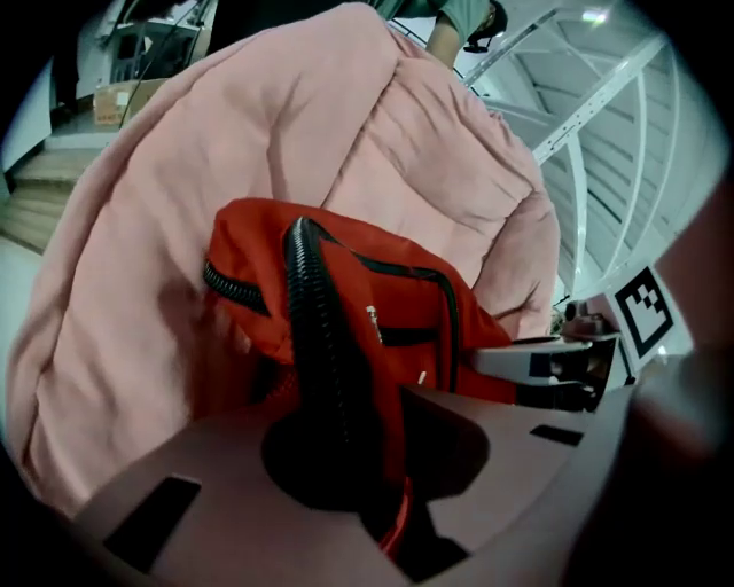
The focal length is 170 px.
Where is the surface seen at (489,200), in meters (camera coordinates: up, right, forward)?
(0.177, 0.225, 0.258)

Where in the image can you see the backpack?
[390, 311]

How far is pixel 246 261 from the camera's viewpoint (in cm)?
10.5

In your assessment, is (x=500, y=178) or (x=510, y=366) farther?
(x=500, y=178)

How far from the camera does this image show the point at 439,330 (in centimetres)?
16.9

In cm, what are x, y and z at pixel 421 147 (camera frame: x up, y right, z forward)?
(22.1, 8.1, 20.5)

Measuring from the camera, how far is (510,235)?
0.996 feet

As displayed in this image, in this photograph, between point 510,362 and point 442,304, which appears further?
point 442,304

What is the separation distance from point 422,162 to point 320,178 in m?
0.162

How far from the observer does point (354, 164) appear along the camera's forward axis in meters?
0.210

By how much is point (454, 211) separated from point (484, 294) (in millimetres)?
180

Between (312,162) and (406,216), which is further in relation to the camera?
(406,216)

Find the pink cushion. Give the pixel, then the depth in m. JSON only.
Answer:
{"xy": [379, 150], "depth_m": 0.210}

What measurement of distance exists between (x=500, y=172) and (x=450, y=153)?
10.7cm

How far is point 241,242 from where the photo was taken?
10.3 centimetres

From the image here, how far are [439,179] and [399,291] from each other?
0.724 ft

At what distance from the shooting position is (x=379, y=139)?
20.0cm

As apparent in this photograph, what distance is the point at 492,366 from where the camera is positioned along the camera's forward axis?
12.1 cm

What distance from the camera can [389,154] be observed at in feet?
0.701
